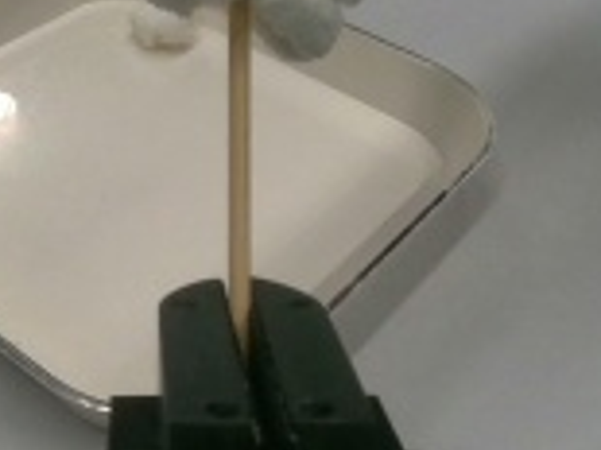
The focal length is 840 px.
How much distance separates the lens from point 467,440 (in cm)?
18.1

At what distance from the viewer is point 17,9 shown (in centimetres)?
26.0

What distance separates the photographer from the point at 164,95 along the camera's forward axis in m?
0.25

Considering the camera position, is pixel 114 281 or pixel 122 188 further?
pixel 122 188

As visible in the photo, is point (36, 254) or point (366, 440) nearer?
point (366, 440)

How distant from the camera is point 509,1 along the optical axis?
0.33 m

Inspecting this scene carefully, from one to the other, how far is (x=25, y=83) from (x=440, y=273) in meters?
0.13

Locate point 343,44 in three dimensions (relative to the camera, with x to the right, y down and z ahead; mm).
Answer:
(11, -53, 260)

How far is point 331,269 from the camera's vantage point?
0.21m

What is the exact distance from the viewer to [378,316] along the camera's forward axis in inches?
7.97

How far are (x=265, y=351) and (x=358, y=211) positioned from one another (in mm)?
139

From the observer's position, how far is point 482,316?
8.19 inches

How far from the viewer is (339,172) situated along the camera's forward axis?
23.7 cm

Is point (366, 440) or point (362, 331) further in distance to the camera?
point (362, 331)

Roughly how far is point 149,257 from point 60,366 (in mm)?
39

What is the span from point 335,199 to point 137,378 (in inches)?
3.07

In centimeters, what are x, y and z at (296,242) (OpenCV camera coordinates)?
(-0.2, 0.5, 21.4)

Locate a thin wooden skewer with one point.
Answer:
(234, 149)
